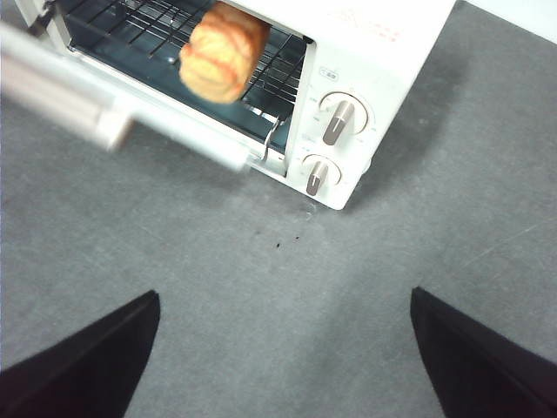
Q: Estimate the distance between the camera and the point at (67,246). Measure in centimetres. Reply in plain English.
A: The point at (67,246) lies at roughly 37.0 cm from the camera.
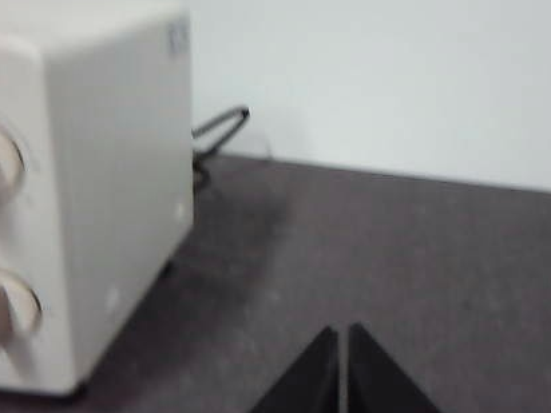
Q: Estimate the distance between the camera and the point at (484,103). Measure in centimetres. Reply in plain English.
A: The point at (484,103) lies at roughly 68.1 cm from the camera.
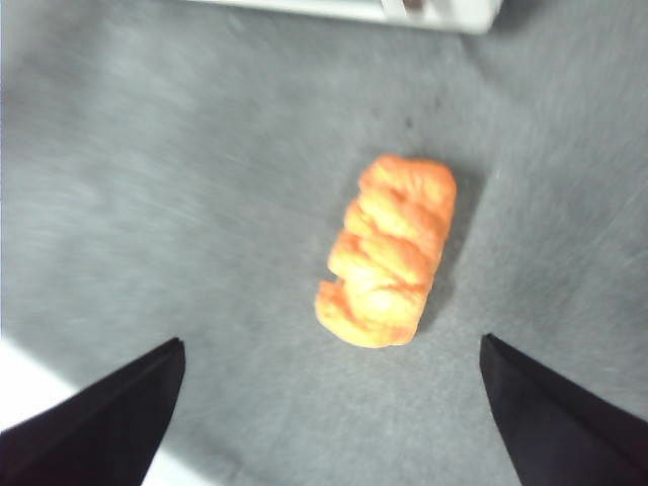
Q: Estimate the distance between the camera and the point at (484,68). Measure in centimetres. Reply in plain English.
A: The point at (484,68) lies at roughly 28.7 cm from the camera.
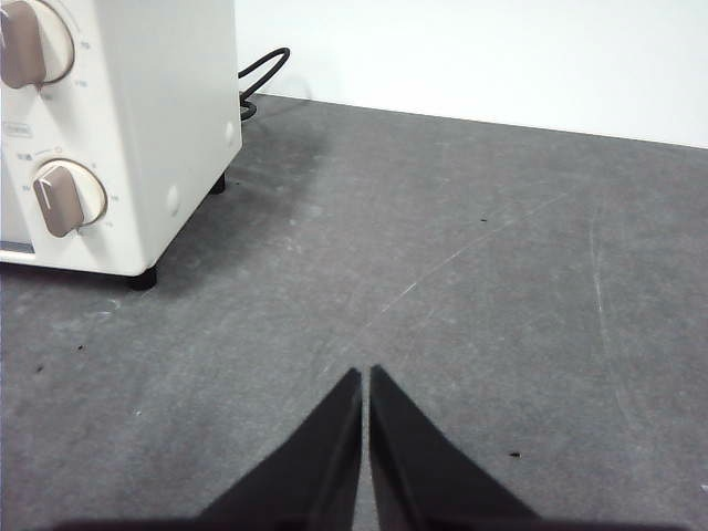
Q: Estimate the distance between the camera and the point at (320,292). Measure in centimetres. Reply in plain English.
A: The point at (320,292) lies at roughly 34.2 cm from the camera.
